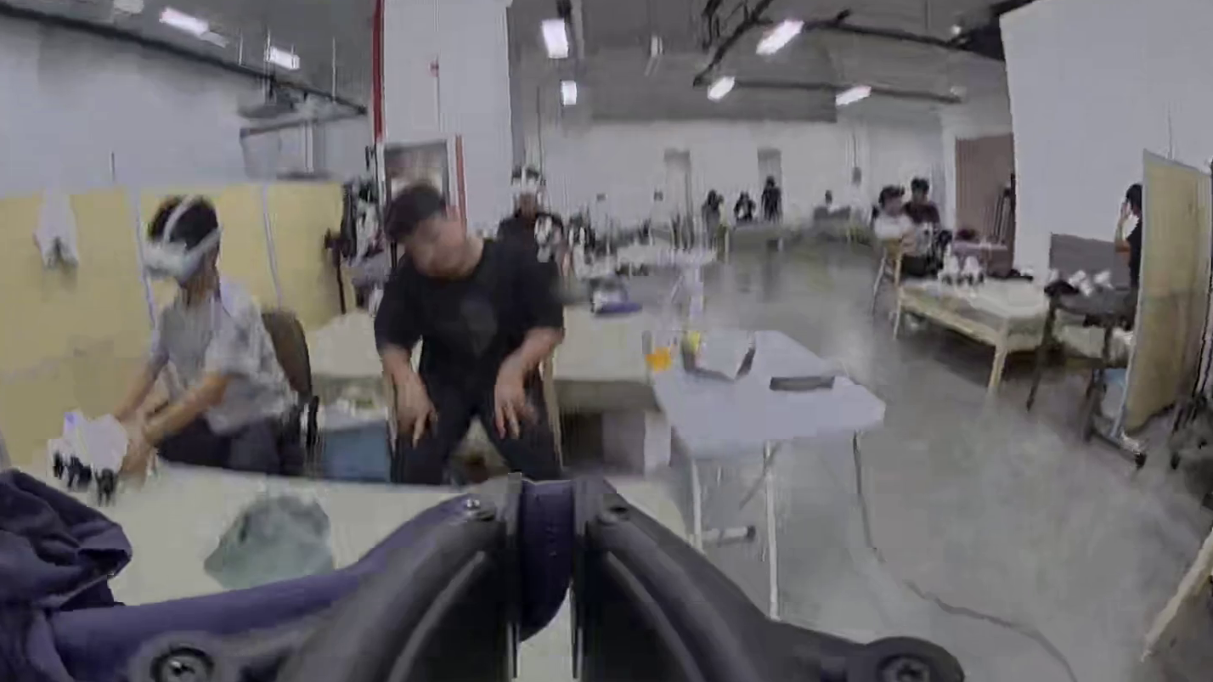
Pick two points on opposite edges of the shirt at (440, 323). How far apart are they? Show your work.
Real size ≈ 57.7 cm
Edges: (375, 336), (558, 300)
Size in the image = √((558 − 375)² + (336 − 300)²) = 187 px
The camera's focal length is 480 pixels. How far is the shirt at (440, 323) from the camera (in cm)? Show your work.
Distance = focal length × real size ÷ size in the image = 480 × 57.7 ÷ 187 = 148.1 cm
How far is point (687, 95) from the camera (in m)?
8.494
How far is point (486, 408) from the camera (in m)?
1.460
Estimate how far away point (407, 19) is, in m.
3.784
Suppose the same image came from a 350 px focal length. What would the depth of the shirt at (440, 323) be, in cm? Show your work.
Distance = focal length × real size ÷ size in the image = 350 × 57.7 ÷ 187 = 108.0 cm
